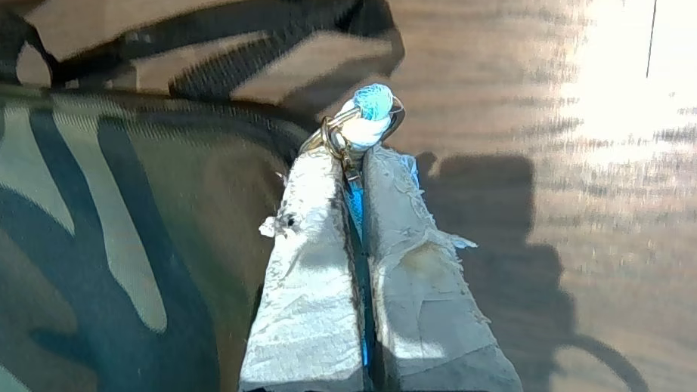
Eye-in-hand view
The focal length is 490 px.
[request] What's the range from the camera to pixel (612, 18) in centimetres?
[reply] 24.9
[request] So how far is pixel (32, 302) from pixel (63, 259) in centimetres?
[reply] 2.5
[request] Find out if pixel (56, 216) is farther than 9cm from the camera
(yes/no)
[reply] yes
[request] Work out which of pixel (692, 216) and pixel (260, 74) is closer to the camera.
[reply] pixel (692, 216)
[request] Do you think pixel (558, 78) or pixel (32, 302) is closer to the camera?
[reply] pixel (32, 302)
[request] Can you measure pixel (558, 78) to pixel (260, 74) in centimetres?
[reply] 18.2
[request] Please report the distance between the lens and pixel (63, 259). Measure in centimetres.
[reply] 17.2
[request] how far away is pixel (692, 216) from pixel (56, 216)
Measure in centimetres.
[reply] 28.1
